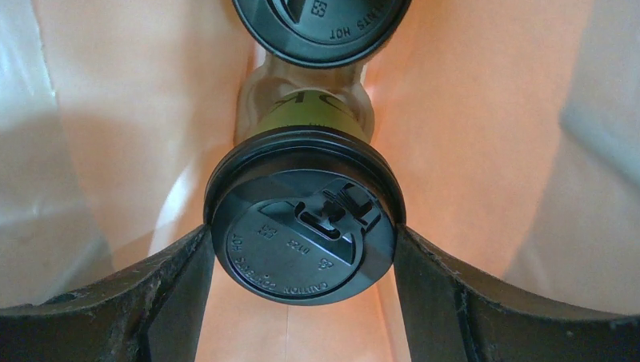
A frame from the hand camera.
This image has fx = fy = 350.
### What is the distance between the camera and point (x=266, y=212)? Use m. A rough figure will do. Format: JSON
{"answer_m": 0.14}

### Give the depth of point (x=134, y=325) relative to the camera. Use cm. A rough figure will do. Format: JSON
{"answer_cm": 8}

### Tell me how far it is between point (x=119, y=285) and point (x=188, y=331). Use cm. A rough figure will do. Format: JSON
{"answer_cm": 4}

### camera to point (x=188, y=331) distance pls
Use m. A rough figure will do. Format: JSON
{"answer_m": 0.11}

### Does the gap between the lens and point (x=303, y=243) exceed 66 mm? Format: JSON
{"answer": true}

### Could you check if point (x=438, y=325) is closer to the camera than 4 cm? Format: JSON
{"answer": false}

